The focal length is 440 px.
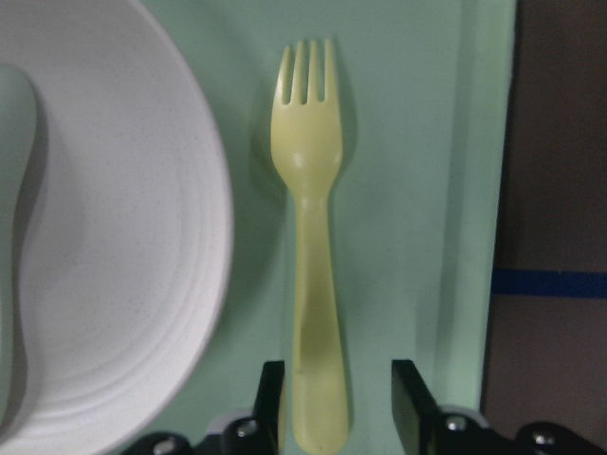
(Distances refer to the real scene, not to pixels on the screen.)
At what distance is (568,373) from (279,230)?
124 millimetres

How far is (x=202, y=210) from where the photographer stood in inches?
6.41

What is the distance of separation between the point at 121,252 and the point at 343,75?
0.110m

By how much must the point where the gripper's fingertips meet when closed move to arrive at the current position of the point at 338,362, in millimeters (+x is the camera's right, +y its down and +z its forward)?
(1, -6, 9)

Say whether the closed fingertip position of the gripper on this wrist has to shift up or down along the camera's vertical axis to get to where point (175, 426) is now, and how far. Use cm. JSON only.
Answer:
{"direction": "down", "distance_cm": 2.6}

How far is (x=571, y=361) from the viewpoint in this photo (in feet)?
0.551

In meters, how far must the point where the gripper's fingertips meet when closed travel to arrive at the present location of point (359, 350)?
0.020

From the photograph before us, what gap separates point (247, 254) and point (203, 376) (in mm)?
55

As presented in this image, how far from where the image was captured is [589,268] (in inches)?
6.43

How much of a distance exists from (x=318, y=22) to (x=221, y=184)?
0.071 metres

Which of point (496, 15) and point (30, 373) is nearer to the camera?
point (496, 15)

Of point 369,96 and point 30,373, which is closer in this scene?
point 369,96

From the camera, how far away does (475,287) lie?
16.5 centimetres

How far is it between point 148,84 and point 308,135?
0.061 m

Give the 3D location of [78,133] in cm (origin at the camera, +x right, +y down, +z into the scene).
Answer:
(-8.6, -3.6, 16.7)

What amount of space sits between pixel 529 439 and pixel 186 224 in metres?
0.129

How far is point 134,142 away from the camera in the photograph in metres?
0.167

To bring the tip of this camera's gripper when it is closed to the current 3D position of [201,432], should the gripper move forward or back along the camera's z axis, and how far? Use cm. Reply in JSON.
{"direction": "forward", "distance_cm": 2.5}

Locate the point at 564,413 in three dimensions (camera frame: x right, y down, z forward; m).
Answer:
(0.101, 0.072, 0.171)

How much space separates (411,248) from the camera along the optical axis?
0.551ft

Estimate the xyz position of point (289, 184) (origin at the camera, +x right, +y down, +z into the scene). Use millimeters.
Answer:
(-6, -17, 165)

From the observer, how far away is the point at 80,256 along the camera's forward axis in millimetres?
175

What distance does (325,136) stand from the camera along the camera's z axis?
0.160 metres

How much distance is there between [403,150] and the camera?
0.164 metres

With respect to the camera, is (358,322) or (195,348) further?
(358,322)
